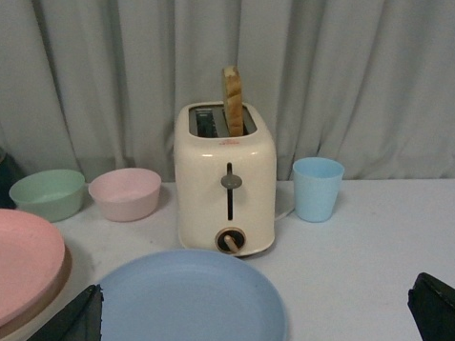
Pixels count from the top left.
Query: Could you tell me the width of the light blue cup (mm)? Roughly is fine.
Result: 66 mm.
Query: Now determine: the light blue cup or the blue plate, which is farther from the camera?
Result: The light blue cup.
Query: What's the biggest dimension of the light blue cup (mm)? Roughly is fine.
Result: 105 mm.
